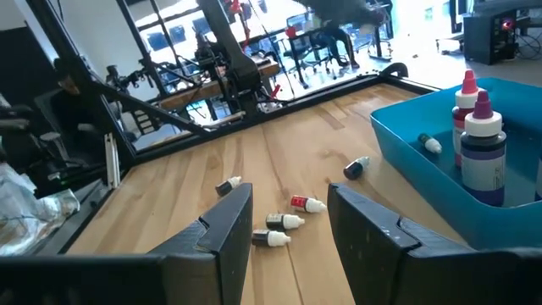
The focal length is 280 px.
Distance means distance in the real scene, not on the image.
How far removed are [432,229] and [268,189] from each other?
23.6 cm

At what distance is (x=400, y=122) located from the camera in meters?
0.422

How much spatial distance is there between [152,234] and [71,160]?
1.868ft

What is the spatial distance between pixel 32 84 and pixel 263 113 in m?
3.172

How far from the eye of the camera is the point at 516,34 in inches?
117.94

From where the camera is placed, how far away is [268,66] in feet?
5.697

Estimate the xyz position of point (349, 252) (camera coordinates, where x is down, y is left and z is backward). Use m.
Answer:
(0.032, -0.025, -0.086)

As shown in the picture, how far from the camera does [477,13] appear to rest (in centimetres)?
312.5

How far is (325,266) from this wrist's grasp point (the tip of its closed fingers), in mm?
202

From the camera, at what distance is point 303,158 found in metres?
0.498

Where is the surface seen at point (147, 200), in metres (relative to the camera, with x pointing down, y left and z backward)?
(0.096, 0.242, -0.542)

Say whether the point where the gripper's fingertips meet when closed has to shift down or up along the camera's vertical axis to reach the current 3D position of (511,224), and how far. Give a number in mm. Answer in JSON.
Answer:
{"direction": "down", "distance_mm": 35}

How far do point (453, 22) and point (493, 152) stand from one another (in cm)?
459.8

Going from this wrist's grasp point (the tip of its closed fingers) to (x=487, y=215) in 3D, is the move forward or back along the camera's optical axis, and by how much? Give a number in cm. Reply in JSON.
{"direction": "forward", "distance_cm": 9.5}

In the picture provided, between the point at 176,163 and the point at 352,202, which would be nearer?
the point at 352,202

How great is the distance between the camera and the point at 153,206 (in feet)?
1.680

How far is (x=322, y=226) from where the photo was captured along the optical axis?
0.331 m

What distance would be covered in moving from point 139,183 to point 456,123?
618 millimetres

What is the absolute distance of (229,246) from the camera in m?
0.068

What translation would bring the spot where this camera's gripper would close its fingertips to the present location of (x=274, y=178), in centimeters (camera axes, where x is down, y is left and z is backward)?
(2.7, 0.4, -36.1)

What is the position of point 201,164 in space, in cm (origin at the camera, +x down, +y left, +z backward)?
(2.9, 15.4, -61.9)

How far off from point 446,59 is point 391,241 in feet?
14.280

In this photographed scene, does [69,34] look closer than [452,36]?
Yes

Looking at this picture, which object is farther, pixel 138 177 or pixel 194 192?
pixel 138 177

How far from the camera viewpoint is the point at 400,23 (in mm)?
4488

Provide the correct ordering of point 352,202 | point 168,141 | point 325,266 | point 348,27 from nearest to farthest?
point 352,202, point 325,266, point 348,27, point 168,141

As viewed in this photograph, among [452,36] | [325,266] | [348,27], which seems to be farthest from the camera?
[452,36]
